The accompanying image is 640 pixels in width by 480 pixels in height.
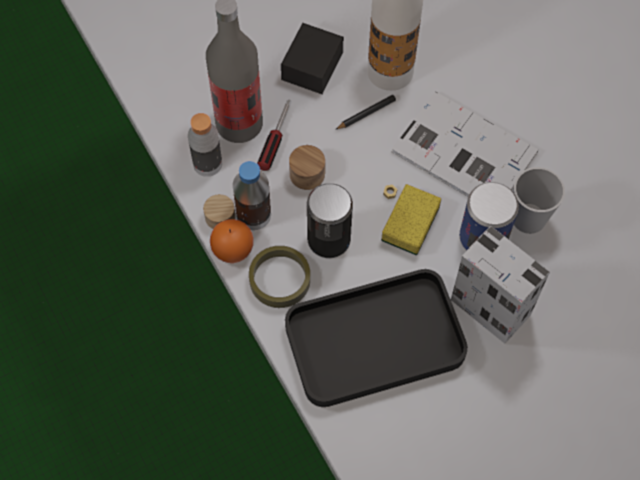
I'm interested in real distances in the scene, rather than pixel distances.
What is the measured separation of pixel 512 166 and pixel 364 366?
40.1cm

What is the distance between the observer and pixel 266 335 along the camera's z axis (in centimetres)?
168.8

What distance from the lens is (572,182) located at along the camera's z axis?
5.905ft

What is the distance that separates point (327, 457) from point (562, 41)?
0.80 meters

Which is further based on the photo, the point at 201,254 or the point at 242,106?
the point at 201,254

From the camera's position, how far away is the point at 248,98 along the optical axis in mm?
1725

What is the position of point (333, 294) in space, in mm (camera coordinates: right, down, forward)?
(20, 79, 1687)

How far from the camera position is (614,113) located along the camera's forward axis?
6.085 ft

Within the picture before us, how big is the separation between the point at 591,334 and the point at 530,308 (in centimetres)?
11.2

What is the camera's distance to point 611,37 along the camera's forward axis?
1.92 meters

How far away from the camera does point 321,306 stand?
1704 mm

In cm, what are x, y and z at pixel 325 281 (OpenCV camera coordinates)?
(0.8, 6.2, 172.6)

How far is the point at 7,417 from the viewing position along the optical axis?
2434 millimetres

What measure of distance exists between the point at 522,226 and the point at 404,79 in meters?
0.31

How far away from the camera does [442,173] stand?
1794mm

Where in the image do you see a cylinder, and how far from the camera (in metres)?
(307, 167), 1.761 metres

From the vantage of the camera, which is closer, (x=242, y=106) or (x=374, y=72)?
(x=242, y=106)

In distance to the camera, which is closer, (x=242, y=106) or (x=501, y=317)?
(x=501, y=317)

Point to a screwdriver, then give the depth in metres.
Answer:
(273, 142), 1.803 metres
